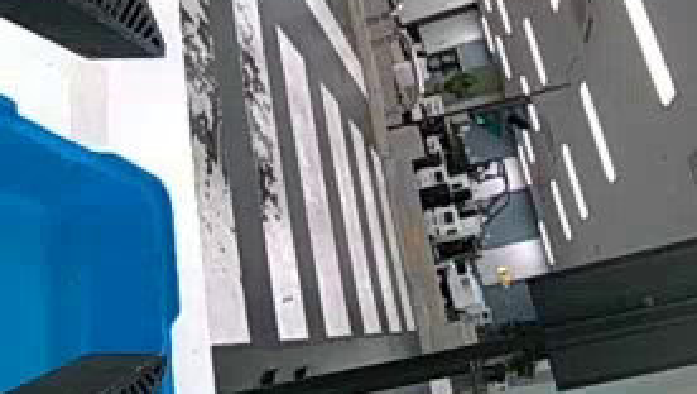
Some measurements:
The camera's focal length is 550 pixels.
(1) How far off is the surface at <16, 352> from whoever took this picture in metres?
Solution: 0.39 m
(2) How far away from the viewer does the surface at <670, 190> sit in metres?
Solution: 4.63 m
(3) Determine the distance from the surface at <690, 117> to the surface at <468, 286>. Use metres.
Solution: 5.51 m
(4) how far between the surface at <311, 380> and the surface at <327, 266>
Use metres.
Solution: 2.04 m
(5) How far away from the viewer does the surface at <375, 145> sit in metres?
Solution: 6.91 m
(6) Which is nearest the camera out of the surface at <468, 286> and the surface at <690, 117>?
Solution: The surface at <690, 117>
(7) Less than 1.2 m between the lens and the surface at <311, 380>? Yes or no?
Solution: No
